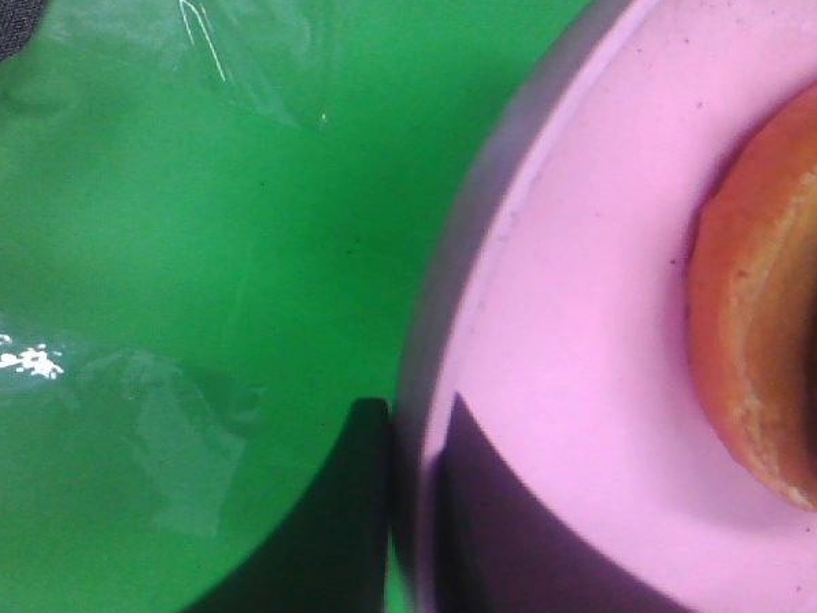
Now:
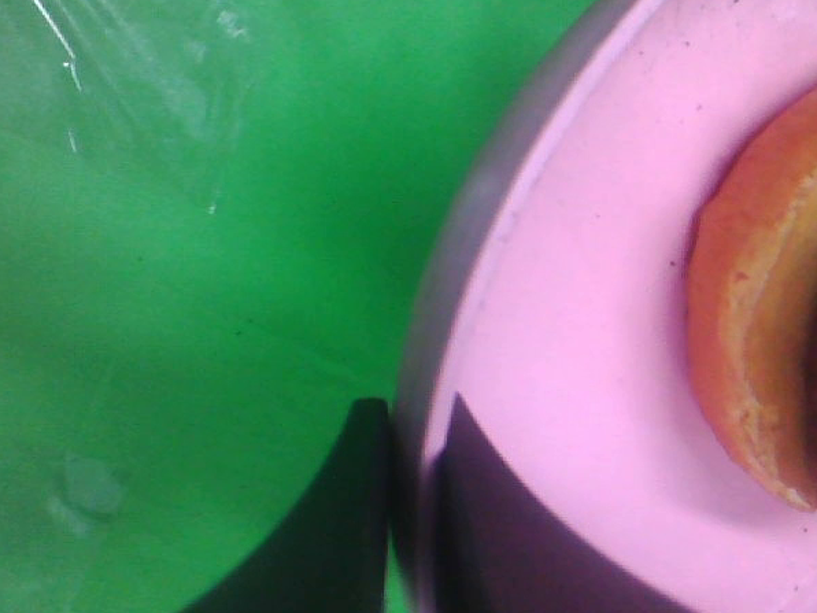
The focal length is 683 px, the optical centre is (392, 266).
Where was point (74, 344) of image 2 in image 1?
[209, 268]
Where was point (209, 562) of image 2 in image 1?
hidden
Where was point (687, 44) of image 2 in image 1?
moved
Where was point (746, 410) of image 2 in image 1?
moved
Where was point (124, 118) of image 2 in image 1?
[242, 50]
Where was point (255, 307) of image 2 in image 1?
[359, 227]
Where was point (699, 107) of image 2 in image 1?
moved
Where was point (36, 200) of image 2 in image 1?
[172, 132]
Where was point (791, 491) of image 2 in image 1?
moved
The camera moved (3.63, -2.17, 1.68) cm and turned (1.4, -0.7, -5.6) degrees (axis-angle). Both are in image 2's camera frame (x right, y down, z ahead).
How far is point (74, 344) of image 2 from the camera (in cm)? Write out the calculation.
Match in image 1: (209, 268)
Lens distortion: small
Corrected for the turn = (209, 268) rotated by (-1.4, 0.7, 5.6) degrees = (218, 267)
Shift in x = 218 − 74 = 144 px
Pixels from centre = 218 − 392 = -174 px
Depth = (focal length × move right − pixels from centre × move ahead) ÷ shift = (683 × 3.63 − (-174) × 1.68) ÷ 144 = (2479.29 − (-292.32)) ÷ 144 = 2771.61 ÷ 144 = 19.2 cm
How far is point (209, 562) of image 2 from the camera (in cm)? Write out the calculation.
Match in image 1: hidden, so can't triangulate
Estimated depth ≈ 24.4 cm
